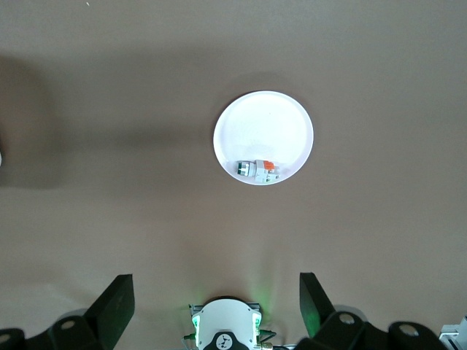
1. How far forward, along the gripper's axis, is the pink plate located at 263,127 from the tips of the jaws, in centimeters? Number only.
37.7
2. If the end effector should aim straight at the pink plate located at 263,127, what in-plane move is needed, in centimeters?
right: 6.7, then up: 10.7
